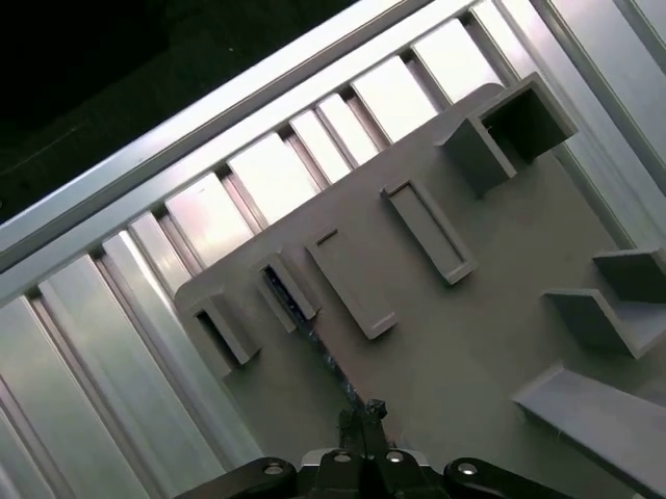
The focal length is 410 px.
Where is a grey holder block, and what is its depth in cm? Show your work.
Position in the image: (410, 200)
Edges: (397, 183), (465, 275)
Span in the image = sqrt((465 - 397)^2 + (275 - 183)^2) = 114 px
Actual span: about 5.6 cm
Distance = focal length * actual span / span in the image = 410 * 5.6 / 114 = 20.1 cm
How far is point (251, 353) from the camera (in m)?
0.193
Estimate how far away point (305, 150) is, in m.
0.225
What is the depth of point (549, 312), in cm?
21.1
